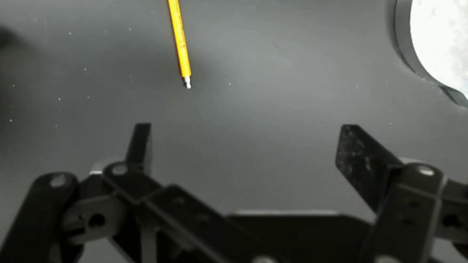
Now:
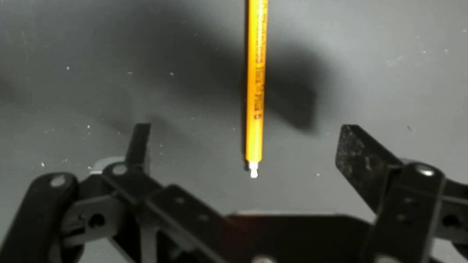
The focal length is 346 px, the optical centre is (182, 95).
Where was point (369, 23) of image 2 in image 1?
out of view
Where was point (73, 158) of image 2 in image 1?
[78, 93]
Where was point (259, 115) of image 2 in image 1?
[184, 47]
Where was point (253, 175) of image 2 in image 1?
[190, 88]
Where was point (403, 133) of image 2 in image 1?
[274, 50]
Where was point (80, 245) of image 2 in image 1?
on the gripper
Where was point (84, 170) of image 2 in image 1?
[85, 100]
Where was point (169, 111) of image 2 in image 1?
[132, 53]
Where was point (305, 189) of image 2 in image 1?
[225, 96]
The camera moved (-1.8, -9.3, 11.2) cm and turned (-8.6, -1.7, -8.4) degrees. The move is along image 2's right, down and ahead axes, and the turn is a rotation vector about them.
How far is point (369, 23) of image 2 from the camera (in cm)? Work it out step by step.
Match in image 1: out of view, so can't triangulate
Depth by eye ~ 16.0 cm
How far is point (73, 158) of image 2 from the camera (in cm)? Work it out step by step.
Match in image 1: (78, 93)
Lens distortion: small
Corrected for the turn = (78, 93) rotated by (8.6, 1.7, 8.4) degrees = (93, 26)
Disparity in y = 26 - 158 = -132 px
Pixels from centre = 26 - 95 = -69 px
Depth = (focal length * move down - pixels from centre * move ahead) / disparity = (346 * (-9.3) - (-69) * 11.2) / (-132) = (-3217.8 - (-772.8)) / (-132) = -2445 / (-132) = 18.5 cm
